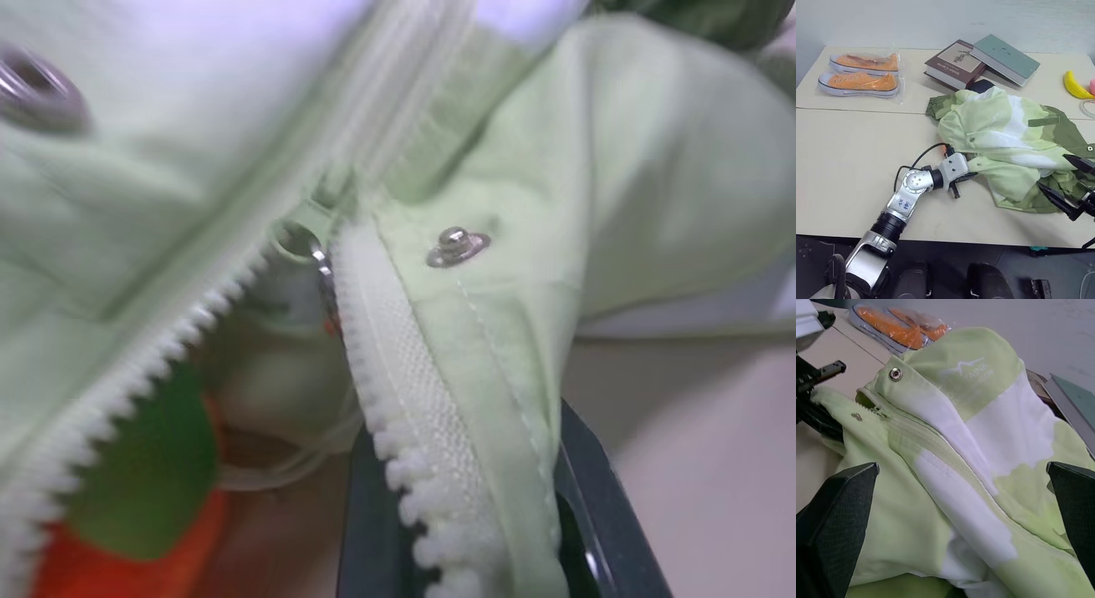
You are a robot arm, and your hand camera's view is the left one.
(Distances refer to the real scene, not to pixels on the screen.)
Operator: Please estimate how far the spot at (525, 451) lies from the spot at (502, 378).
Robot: Looks like 1.0 cm.
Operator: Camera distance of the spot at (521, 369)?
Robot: It's 6.9 cm away.
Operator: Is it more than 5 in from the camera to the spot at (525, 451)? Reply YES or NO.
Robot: NO.
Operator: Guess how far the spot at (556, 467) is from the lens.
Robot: Approximately 6.4 cm.
